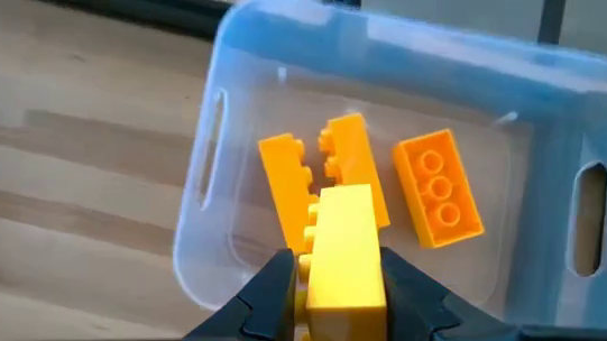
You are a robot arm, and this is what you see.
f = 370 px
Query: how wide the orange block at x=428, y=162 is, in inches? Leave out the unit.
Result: 1.4
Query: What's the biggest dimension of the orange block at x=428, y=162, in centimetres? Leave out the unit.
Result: 6.3
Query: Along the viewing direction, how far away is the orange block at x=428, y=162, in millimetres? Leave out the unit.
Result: 214
